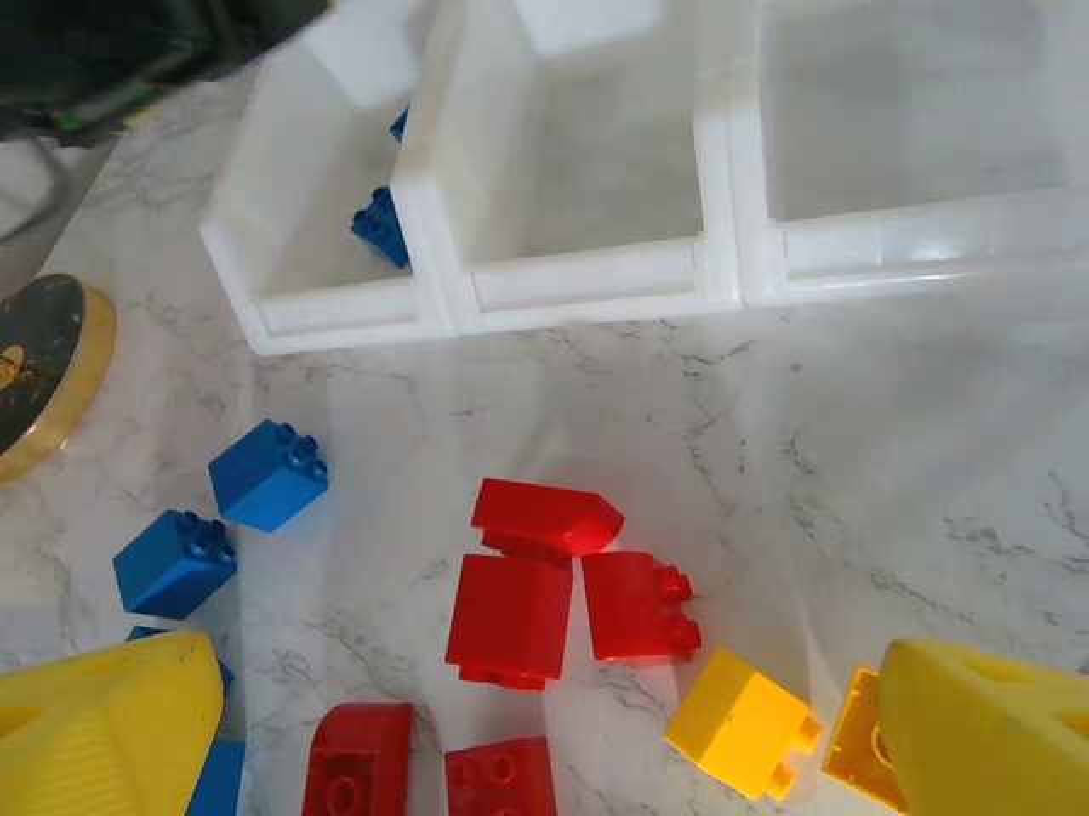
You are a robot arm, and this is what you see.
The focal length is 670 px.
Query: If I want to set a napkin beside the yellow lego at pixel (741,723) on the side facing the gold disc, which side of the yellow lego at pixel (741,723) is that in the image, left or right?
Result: Left
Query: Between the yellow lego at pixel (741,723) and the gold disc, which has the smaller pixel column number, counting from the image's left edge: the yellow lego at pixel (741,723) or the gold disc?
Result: The gold disc
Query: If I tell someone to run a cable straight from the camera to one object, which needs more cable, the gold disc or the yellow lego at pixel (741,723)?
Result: The gold disc
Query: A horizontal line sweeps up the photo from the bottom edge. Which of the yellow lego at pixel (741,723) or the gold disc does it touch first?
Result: The yellow lego
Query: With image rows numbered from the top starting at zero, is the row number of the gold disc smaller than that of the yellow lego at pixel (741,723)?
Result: Yes
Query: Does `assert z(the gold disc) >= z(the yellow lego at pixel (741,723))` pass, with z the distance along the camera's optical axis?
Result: Yes
